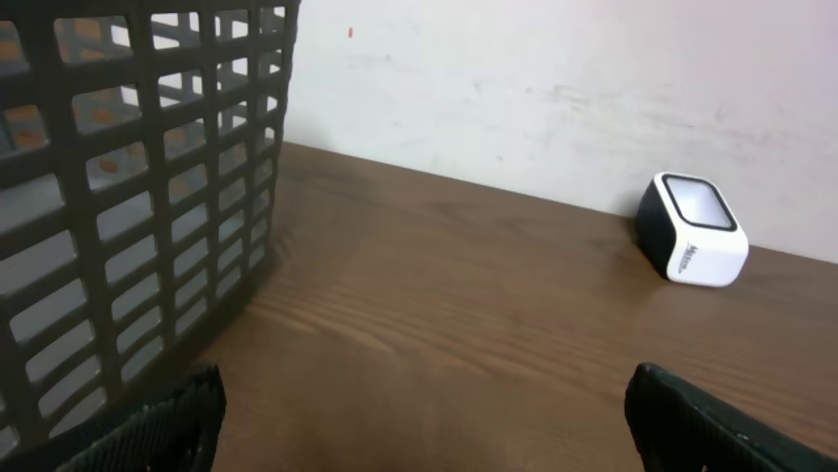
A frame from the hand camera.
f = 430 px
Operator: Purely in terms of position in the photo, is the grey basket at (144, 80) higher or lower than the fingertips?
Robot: Higher
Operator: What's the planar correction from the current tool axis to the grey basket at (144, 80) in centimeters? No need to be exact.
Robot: Left 10 centimetres / up 5 centimetres
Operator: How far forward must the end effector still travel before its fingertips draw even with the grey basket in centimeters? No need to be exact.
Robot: ~10 centimetres
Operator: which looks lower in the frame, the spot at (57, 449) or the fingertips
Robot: The spot at (57, 449)
